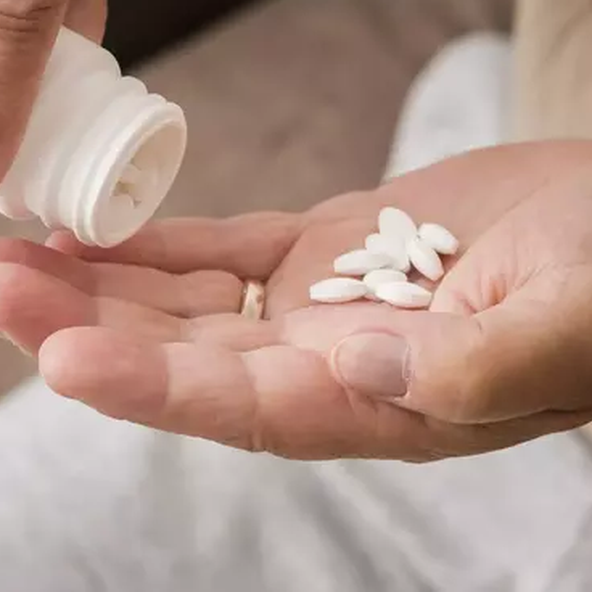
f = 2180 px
Estimate the real-world distance between the point at (66, 205) and the white pill bottle near (92, 148). Approx. 1.6 cm.
Using depth, how far is the point at (546, 393) from the point at (399, 385)? Approx. 3.6 cm.
For this image, determine the depth of the white pill bottle. Approx. 52.7 cm.
Say whether the point at (66, 205) is located less than 100 cm from the camera that shot this. Yep.
What depth would a depth sensor at the camera report for the point at (399, 385)? Approx. 50.3 cm.
